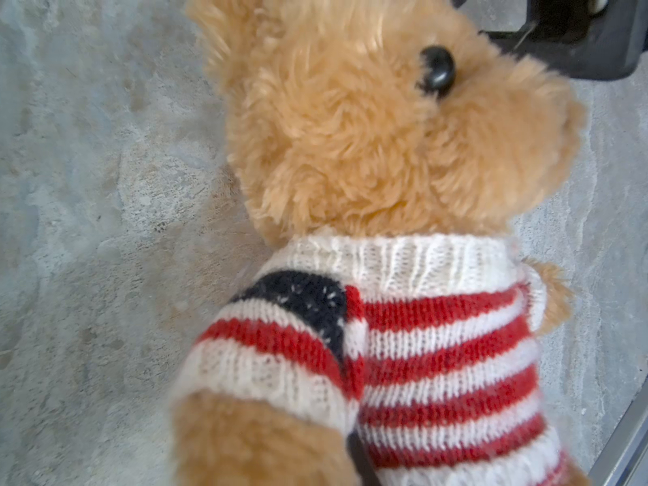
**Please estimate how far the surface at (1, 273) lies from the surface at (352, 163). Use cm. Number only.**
16.8

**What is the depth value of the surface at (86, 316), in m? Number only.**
0.127

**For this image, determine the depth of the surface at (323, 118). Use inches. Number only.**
3.1

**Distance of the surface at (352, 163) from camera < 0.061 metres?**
No

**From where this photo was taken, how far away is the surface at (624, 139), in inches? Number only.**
10.3

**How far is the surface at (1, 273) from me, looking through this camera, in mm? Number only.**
119

